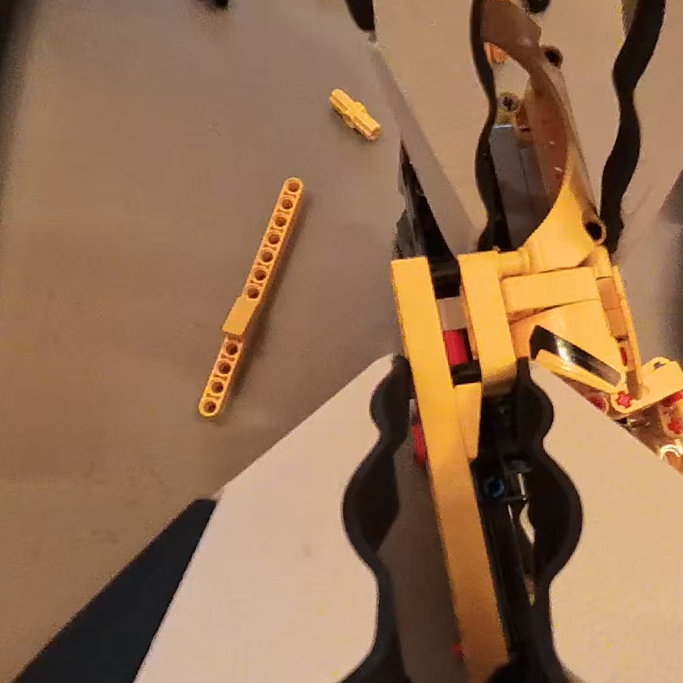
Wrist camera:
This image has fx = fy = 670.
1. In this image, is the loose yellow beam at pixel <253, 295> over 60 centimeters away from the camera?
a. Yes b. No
b
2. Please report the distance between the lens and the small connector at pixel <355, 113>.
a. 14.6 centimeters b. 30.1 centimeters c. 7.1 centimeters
b
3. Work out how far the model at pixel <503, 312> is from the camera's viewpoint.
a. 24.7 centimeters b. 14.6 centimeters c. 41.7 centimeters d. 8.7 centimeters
b
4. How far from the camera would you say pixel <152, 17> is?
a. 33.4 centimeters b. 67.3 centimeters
a
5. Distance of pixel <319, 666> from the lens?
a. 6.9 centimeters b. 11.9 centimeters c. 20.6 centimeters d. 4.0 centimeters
a
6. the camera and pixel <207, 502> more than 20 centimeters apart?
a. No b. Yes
a
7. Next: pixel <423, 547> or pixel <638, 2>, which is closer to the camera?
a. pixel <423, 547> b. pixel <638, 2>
b
